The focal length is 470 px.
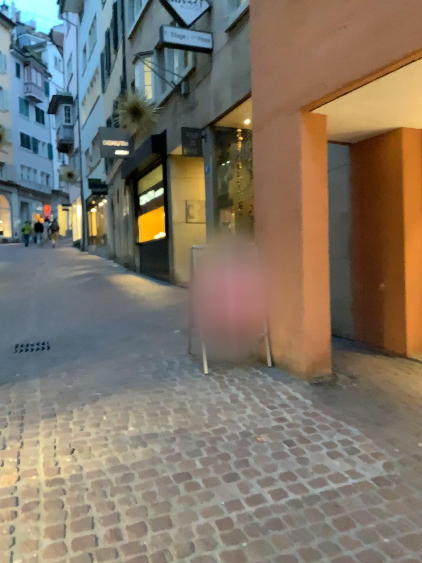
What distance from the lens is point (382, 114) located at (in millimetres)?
3900

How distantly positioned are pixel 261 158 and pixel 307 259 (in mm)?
1059

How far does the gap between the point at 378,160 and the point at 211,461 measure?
3418 mm

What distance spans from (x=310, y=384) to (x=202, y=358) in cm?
98

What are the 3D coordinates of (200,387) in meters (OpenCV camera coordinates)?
(-0.08, 0.89, 3.76)

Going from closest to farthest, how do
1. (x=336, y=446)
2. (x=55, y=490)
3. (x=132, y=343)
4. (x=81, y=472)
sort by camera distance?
(x=55, y=490) → (x=81, y=472) → (x=336, y=446) → (x=132, y=343)

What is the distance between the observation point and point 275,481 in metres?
2.38

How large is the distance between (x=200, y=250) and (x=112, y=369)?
52.7 inches

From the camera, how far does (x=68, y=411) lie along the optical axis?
3328 millimetres

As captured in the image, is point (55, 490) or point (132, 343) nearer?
point (55, 490)

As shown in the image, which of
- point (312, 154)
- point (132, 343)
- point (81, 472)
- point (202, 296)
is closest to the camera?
point (81, 472)

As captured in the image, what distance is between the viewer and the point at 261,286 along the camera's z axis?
14.2 feet

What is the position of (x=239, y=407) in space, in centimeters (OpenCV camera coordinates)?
(21, 94, 335)

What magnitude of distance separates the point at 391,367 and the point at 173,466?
2.39m

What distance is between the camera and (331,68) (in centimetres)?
343

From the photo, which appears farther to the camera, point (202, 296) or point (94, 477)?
point (202, 296)

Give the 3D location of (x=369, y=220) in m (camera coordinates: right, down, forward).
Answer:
(1.60, -0.56, 4.74)

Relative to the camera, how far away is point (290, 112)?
3.89 meters

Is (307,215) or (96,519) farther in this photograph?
(307,215)

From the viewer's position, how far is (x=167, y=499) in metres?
2.25

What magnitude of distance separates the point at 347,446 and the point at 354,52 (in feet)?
8.50

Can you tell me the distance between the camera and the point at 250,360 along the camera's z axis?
14.5ft

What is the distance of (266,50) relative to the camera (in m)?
4.22
